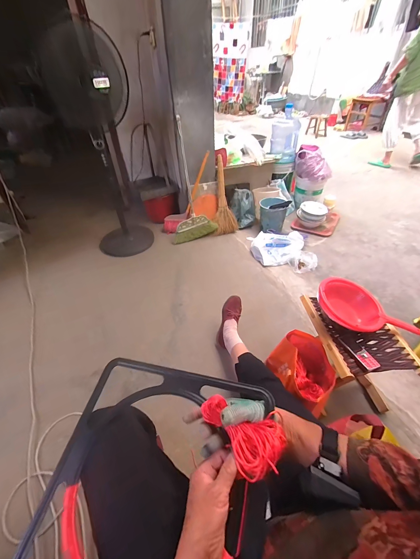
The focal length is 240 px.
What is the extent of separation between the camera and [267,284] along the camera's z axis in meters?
1.44

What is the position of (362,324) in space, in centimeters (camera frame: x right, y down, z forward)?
(53.3, 15.7, 85.2)

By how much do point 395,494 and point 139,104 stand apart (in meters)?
2.02

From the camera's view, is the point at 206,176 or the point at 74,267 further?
the point at 206,176

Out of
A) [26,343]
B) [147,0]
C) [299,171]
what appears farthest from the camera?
[299,171]

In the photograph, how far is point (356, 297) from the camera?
34.22 inches

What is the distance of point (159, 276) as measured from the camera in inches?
60.71

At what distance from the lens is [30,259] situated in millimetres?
1654

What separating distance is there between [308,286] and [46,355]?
1.43 m

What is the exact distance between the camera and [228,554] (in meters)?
0.31

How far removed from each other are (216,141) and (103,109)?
1.10 meters

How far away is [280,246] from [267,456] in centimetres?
143.0

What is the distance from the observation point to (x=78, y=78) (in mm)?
1093

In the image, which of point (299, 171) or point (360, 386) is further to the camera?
point (299, 171)

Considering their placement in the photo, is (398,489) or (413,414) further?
(413,414)

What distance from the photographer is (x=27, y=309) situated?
4.529 ft

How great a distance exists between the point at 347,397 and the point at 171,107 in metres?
1.79

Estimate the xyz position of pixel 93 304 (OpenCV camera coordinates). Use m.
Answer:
(-0.656, 0.142, 1.368)

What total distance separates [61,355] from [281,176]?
2.13 meters

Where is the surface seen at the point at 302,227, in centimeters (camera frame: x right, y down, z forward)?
(73.4, -41.2, 193.8)

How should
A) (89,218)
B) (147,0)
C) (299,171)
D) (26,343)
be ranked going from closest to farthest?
(26,343) < (147,0) < (299,171) < (89,218)

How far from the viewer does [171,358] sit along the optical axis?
1.12 metres

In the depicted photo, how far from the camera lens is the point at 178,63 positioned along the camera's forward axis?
1.31 m
